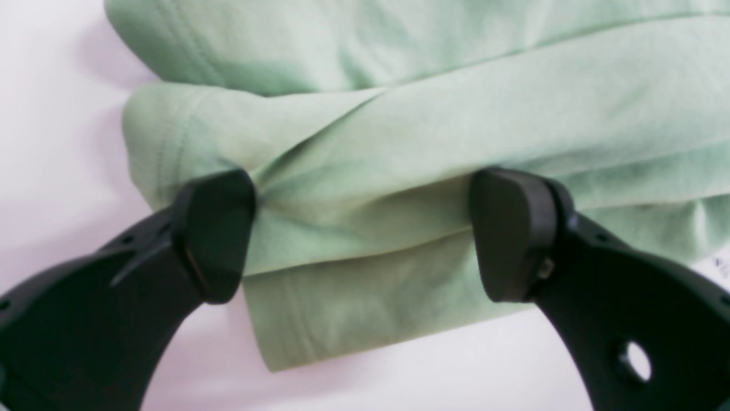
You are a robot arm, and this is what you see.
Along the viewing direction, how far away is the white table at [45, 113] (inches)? About 5.1 in
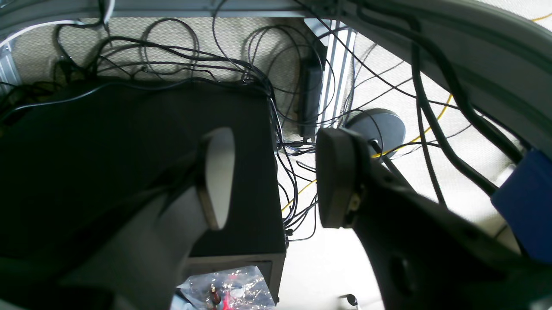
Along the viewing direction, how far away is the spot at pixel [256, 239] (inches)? About 10.3 in
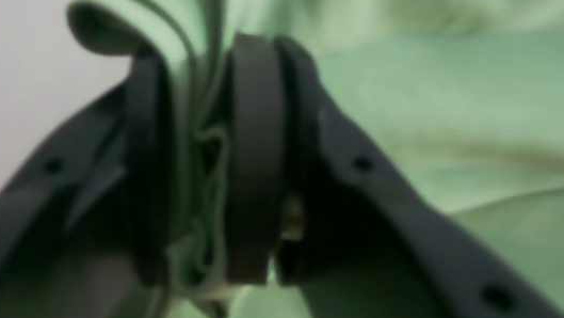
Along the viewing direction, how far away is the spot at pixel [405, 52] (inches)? About 6.2 in
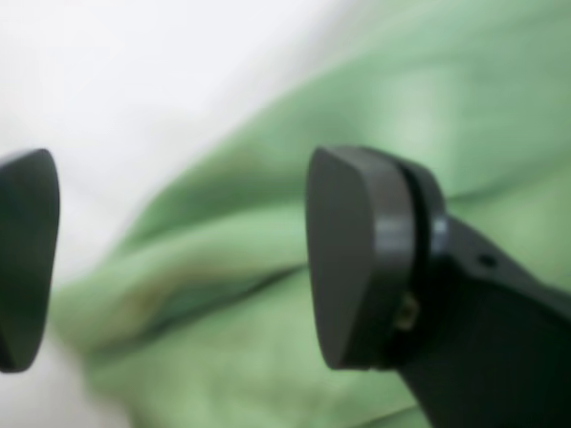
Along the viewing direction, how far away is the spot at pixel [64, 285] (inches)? About 9.0 in
